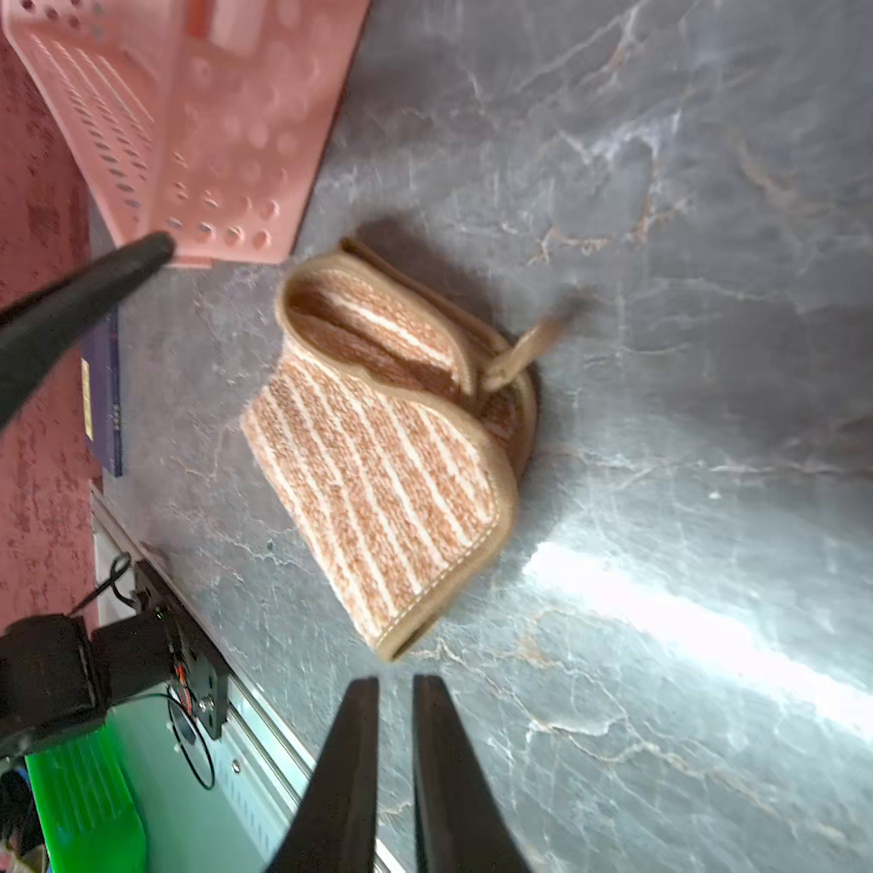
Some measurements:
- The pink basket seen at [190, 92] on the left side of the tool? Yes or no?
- Yes.
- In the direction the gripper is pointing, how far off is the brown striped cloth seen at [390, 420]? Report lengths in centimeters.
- 12.1 centimeters.
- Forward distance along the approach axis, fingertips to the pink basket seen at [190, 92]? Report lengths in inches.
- 6.4 inches.
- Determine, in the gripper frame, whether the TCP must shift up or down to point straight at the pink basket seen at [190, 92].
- Up.
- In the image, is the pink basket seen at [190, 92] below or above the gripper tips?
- Above.
